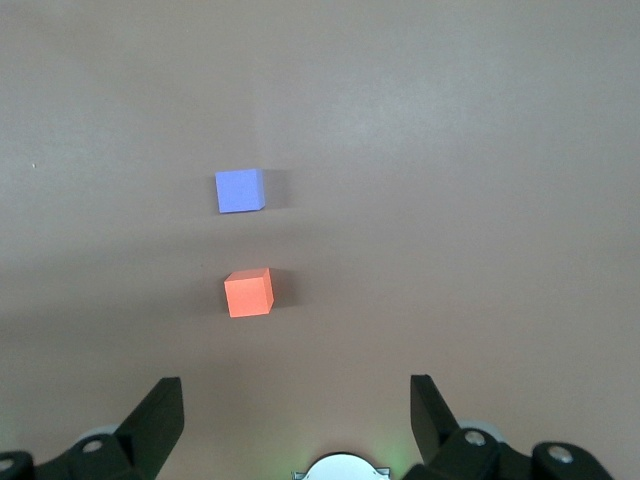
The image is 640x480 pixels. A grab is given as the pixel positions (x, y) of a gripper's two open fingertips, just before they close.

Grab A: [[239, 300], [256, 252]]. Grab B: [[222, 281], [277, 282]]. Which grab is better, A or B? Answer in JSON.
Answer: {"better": "B", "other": "finger_hits_object"}

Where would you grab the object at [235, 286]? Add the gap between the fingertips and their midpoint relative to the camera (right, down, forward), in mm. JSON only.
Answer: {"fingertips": [[224, 293], [277, 285]], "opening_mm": 88, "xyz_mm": [-117, 79, 636]}

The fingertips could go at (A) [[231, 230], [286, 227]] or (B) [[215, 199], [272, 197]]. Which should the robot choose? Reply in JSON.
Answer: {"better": "B", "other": "misses"}

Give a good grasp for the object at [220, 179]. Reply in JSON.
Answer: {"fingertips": [[239, 165], [246, 213]]}

